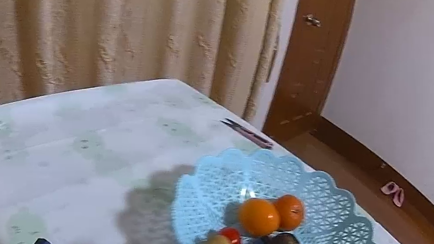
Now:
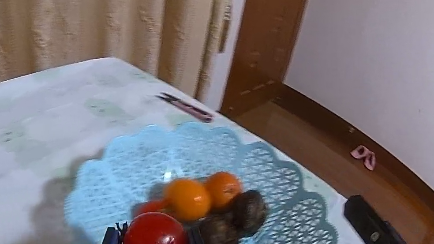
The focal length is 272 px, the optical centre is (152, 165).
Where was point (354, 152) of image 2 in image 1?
[384, 188]
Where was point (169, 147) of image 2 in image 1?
[245, 170]
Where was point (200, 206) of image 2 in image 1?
[272, 223]
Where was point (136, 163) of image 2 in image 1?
[217, 181]
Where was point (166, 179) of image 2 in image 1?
[242, 198]
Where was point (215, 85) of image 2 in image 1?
[259, 113]
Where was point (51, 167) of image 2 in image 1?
[132, 178]
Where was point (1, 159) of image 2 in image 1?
[81, 165]
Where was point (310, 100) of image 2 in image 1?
[345, 133]
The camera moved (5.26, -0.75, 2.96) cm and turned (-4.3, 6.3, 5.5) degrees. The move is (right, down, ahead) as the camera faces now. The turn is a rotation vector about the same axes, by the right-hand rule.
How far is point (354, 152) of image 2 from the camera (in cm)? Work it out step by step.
In image 1: (384, 188)
Lens distortion: too large to triangulate
Depth by eye ≈ 179.0 cm
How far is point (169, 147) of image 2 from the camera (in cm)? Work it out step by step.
In image 1: (245, 170)
Lens distortion: too large to triangulate
Depth by eye ≈ 27.1 cm
